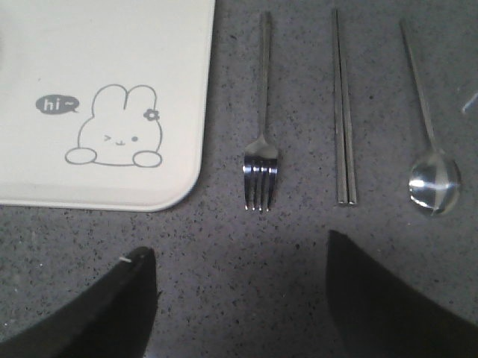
<question>From the camera's view, does putting your hand on the right side of the spoon at x=435, y=178 and pushing move the spoon at x=435, y=178 toward the fork at x=259, y=168?</question>
<answer>yes</answer>
<question>In standard image coordinates, is the x value of the spoon at x=435, y=178 less than half the image width?</question>
<answer>no</answer>
